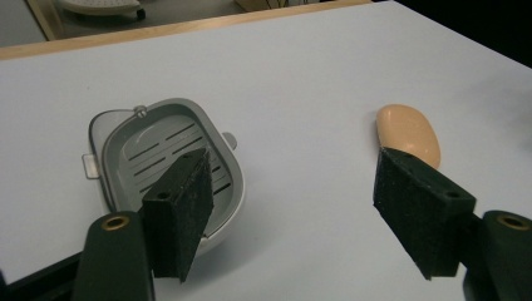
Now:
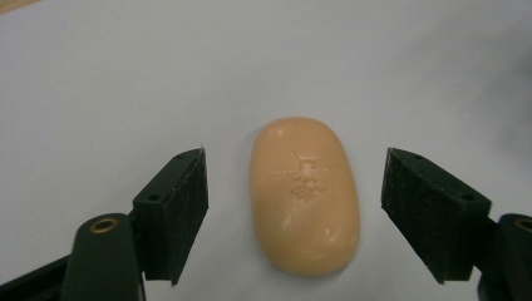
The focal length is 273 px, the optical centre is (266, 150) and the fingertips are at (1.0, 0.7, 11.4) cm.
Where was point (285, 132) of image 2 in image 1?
[393, 112]
